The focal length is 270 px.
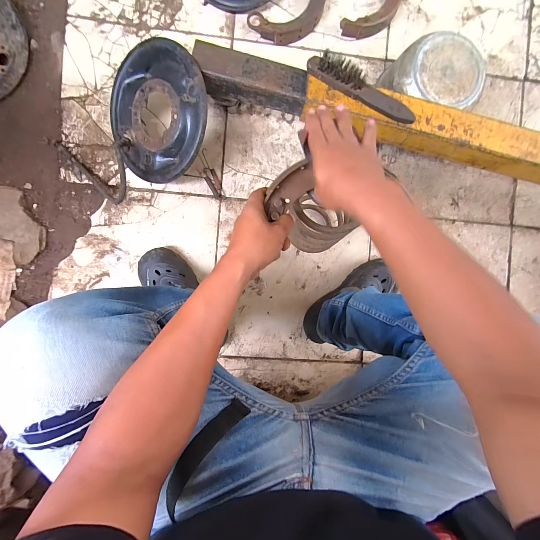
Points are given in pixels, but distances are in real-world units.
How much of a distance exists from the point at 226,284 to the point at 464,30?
0.955m

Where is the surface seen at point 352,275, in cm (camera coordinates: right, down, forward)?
(21.3, 1.4, 69.3)

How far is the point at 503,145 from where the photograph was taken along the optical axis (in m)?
0.559

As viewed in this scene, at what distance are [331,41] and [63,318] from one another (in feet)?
2.749

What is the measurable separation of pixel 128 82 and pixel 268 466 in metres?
0.763

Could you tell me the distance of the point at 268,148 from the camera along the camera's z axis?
0.688 meters

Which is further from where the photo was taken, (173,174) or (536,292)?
(536,292)

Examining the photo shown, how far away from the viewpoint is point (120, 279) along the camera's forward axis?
0.672 metres

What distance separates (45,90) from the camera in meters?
0.636

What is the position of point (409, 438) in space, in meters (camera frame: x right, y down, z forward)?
(0.162, 0.195, 0.310)

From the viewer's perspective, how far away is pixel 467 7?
70.3 cm

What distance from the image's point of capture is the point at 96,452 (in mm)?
192

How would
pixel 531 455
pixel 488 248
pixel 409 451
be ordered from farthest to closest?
pixel 488 248, pixel 409 451, pixel 531 455

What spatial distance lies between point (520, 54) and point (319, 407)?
1.018 metres

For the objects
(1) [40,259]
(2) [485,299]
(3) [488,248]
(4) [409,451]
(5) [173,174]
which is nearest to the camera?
(2) [485,299]

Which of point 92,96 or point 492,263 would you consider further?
point 492,263

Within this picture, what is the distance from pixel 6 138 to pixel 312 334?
880 millimetres

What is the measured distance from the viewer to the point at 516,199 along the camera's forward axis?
29.14 inches

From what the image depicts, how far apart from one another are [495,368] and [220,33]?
2.825 feet

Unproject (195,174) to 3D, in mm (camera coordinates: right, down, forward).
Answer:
(-187, -239, 673)

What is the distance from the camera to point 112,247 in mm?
666

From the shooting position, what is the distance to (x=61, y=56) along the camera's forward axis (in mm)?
640

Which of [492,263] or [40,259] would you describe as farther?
[492,263]
